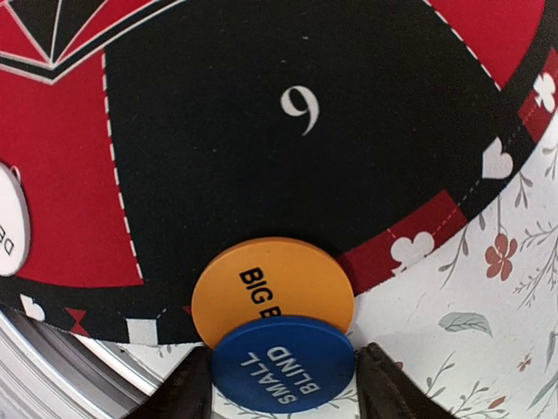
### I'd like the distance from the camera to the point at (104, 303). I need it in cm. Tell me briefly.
Measured from the camera, the point at (104, 303) is 8.8 cm away.

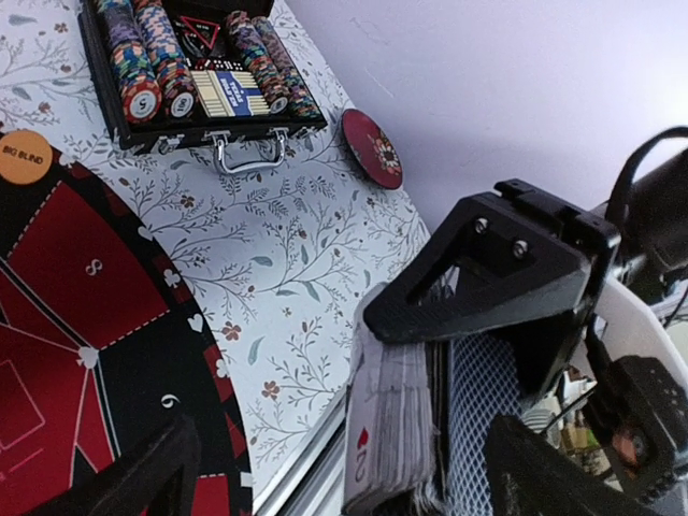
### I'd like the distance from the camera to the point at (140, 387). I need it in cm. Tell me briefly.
Measured from the camera, the point at (140, 387) is 21.9 cm away.

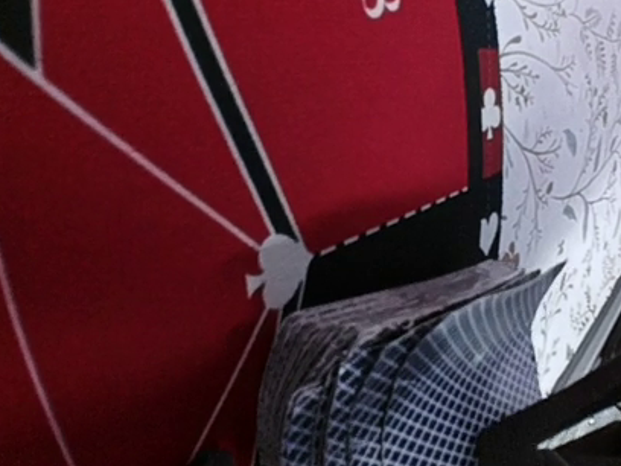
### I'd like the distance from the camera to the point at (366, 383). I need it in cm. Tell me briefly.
Measured from the camera, the point at (366, 383) is 10.0 cm away.

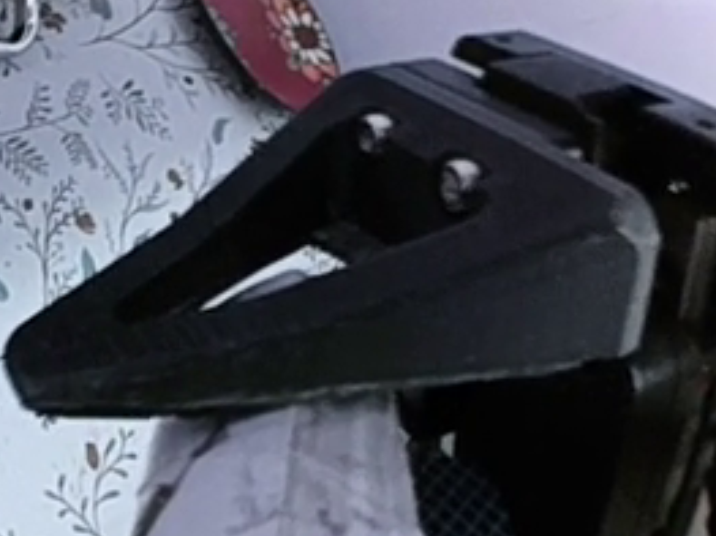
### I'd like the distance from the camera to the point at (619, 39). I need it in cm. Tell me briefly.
Measured from the camera, the point at (619, 39) is 67.2 cm away.

